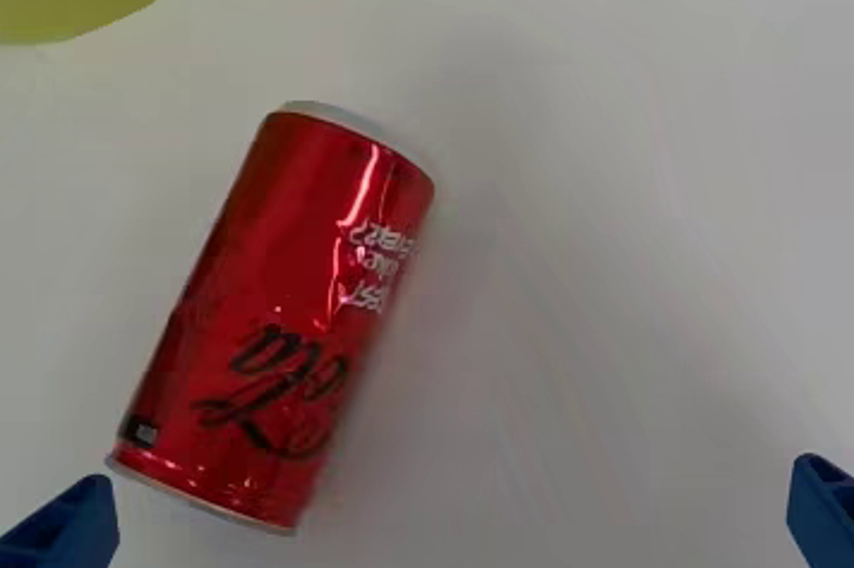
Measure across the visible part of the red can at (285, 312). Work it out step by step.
Physical span ≈ 4.9 cm
Endpoints: (192, 271), (367, 349)
Apparent span = √((367 − 192)² + (349 − 271)²) = 192 px
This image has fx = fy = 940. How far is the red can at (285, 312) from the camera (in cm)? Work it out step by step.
Distance = focal length × physical span / apparent span = 940 × 4.9 / 192 = 24.0 cm
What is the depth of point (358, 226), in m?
0.24
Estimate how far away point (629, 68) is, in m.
0.29
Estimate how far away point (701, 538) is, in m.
0.24
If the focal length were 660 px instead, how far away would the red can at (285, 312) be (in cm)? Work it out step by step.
Distance = focal length × physical span / apparent span = 660 × 4.9 / 192 = 16.8 cm
